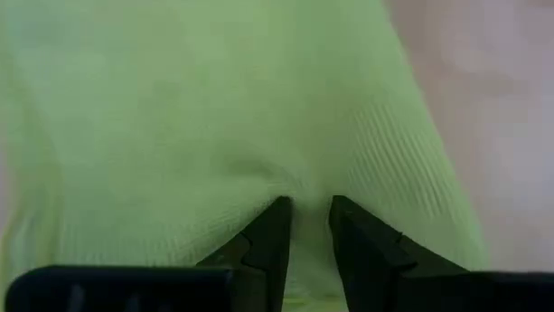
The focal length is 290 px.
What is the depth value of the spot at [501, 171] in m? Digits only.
0.11
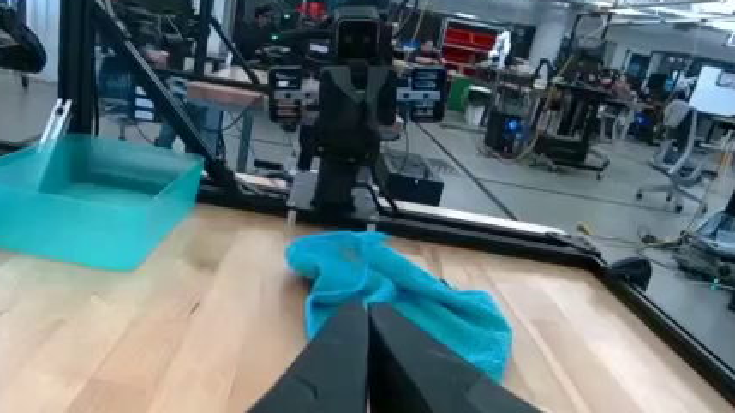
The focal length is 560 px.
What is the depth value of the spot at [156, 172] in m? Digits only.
0.70
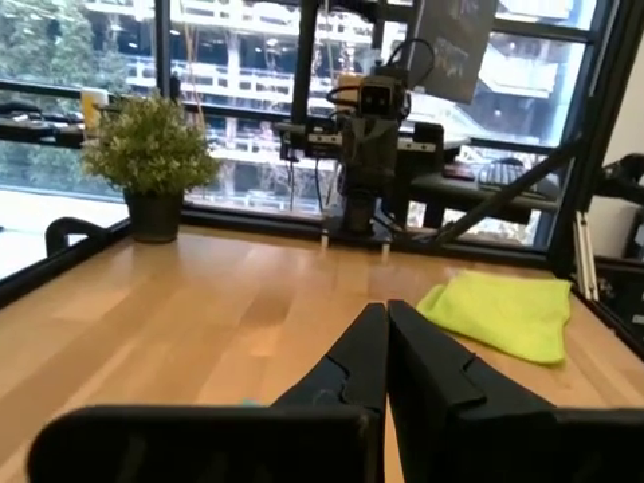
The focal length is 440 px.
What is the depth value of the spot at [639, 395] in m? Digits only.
0.43
